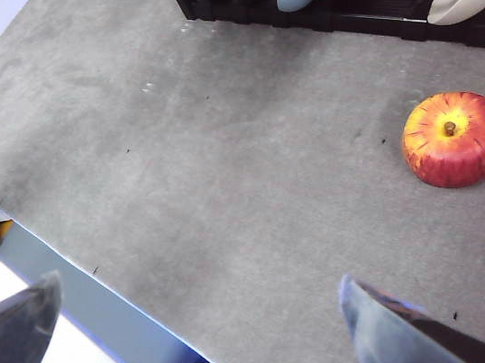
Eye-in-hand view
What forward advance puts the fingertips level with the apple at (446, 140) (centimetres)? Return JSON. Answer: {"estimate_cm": 18.0}
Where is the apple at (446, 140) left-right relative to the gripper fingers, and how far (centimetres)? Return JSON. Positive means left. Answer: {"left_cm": -17.8}
